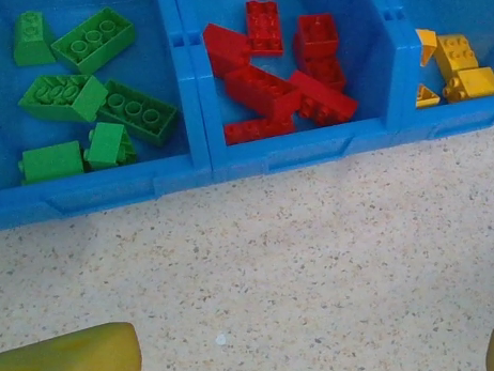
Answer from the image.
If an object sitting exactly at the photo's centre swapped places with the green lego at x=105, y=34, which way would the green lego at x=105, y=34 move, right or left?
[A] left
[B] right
[B] right

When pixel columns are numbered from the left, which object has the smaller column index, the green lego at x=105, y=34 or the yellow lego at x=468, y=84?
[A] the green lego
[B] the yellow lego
[A] the green lego

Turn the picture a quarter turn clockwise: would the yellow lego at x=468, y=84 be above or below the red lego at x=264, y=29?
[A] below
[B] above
[A] below

